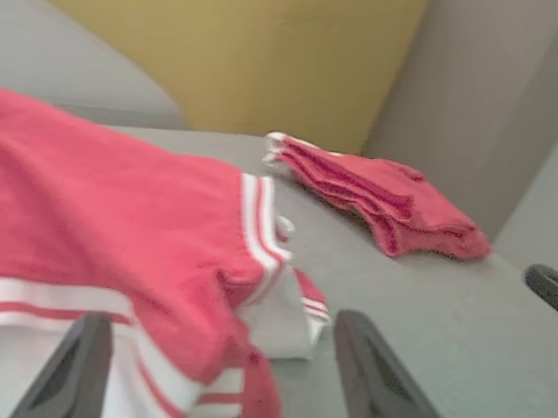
[request] Determine the distance from the spot at pixel <286, 122> to the spot at pixel <424, 156>. Measure in metres. Roughly is fine. Just the number.
[reply] 0.26
[request] Depth of the spot at pixel <306, 191> from the viewer in metres? Roughly is fine. Just the number.
[reply] 0.50
[request] Say which is nearer to the lens: the spot at pixel <549, 332> or the spot at pixel <286, 122>.
[reply] spot at pixel <549, 332>
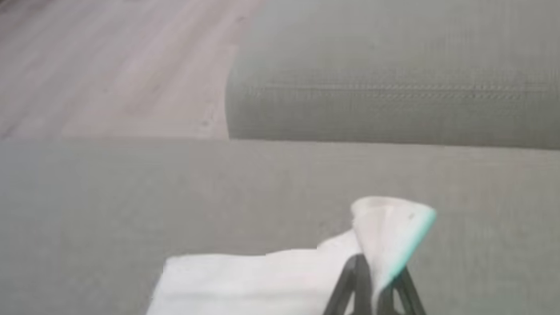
[request] Determine the distance from the spot at pixel <442, 106> to the pale wood-grain floor located at <97, 58>. Measure in metres. Roughly is fine. Just the number.
[reply] 1.34
[request] Depth of the spot at pixel <293, 39> from the viewer in metres? Roughly is fine. Just the number.
[reply] 0.47
[request] Say which is nearer to the lens: the pale wood-grain floor located at <97, 58> or the spot at pixel <119, 213>.
[reply] spot at pixel <119, 213>
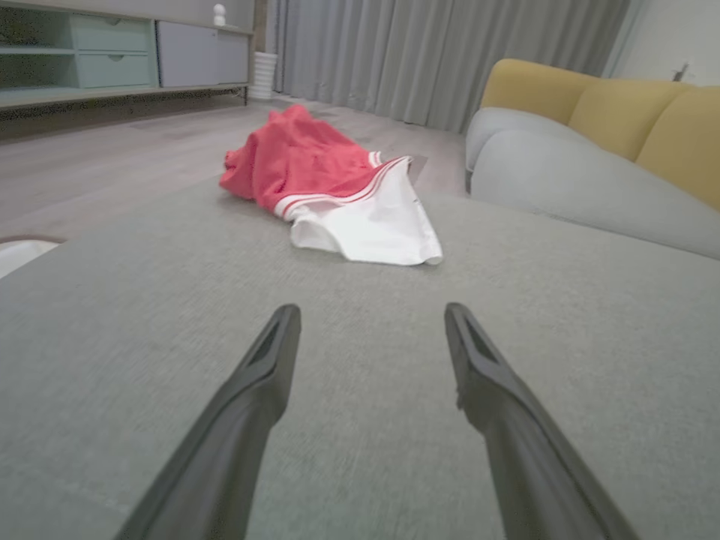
[request] Determine the distance from the spot at pixel <505, 87> to the spot at pixel <203, 165>. Measure in metres. Roughly is fine. Just the number.
[reply] 2.21
[request] Depth of the spot at pixel <20, 151> from the viewer in metres? Roughly is fine. Just the number.
[reply] 1.41
[request] Say which is nearer to the lens: the spot at pixel <505, 87> or the spot at pixel <716, 177>.
[reply] spot at pixel <716, 177>
